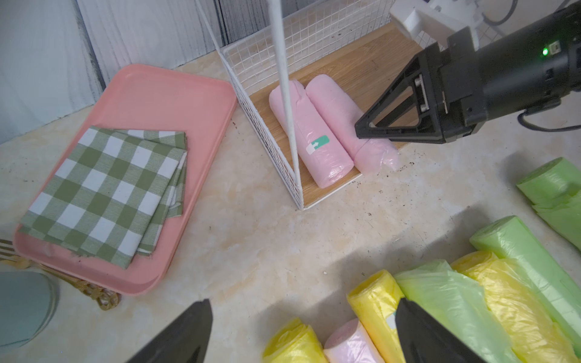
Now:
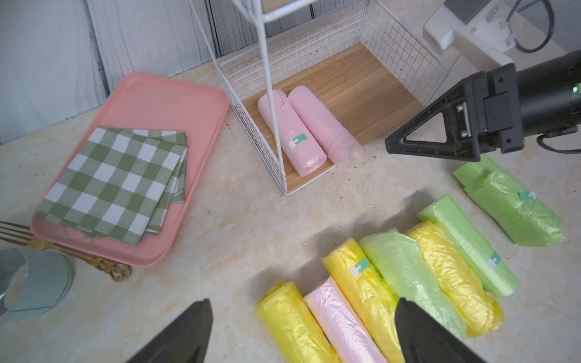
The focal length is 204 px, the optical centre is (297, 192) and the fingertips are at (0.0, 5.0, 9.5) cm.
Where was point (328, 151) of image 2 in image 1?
[355, 157]
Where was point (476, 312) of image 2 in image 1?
out of view
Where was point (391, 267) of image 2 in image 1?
[446, 321]
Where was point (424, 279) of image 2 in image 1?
[493, 342]
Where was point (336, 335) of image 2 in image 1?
out of view
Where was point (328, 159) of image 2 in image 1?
[355, 167]
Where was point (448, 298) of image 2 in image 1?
out of view
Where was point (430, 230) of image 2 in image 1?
[497, 267]
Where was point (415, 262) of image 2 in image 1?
[478, 315]
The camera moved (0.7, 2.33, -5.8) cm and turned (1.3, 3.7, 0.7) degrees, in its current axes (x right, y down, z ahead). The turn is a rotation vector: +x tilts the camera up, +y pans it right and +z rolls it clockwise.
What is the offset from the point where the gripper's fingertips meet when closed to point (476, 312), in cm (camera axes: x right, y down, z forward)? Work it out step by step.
Same point in image 1: out of view, so can't triangulate
Estimated depth: about 23.2 cm
Right of the camera: about 20.4 cm
Down from the camera: about 12.7 cm
Offset = (right, down, depth) - fingertips = (20.4, 12.7, 23.2) - (0.0, 5.0, 9.5) = (20.4, 7.7, 13.7) cm
Would the fingertips close on that exact spot? no
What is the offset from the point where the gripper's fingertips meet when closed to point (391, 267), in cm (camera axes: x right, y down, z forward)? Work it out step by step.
Same point in image 1: (446, 321)
Lens distortion: small
Corrected for the turn = (446, 321) rotated by (-1.3, -3.7, -0.7) degrees = (430, 320)
Disparity in y = 320 - 267 = 53 px
Pixels from centre = 320 - 192 = 128 px
Depth = (focal length * move down - pixels from centre * move ahead) / disparity = (204 * 2.33 - 128 * (-5.8)) / 53 = (475.32 - (-742.4)) / 53 = 1217.72 / 53 = 23.0 cm
Right of the camera: about 10.6 cm
Down from the camera: about 7.9 cm
Offset = (right, down, depth) - fingertips = (10.6, 7.9, 23.0) - (0.0, 5.0, 9.5) = (10.6, 2.9, 13.5) cm
Would the fingertips close on that exact spot? no
